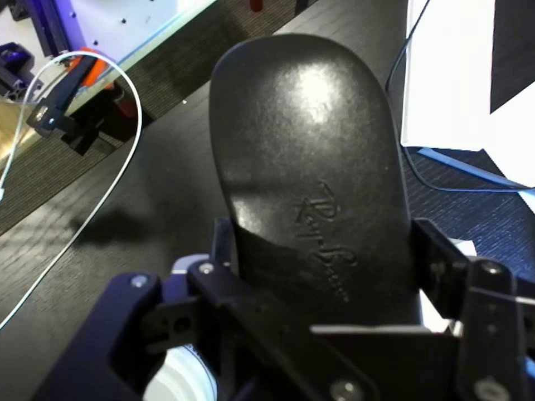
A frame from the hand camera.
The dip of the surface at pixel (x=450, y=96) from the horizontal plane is 2°.
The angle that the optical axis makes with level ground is 88°.
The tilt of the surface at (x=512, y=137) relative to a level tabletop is 0°.
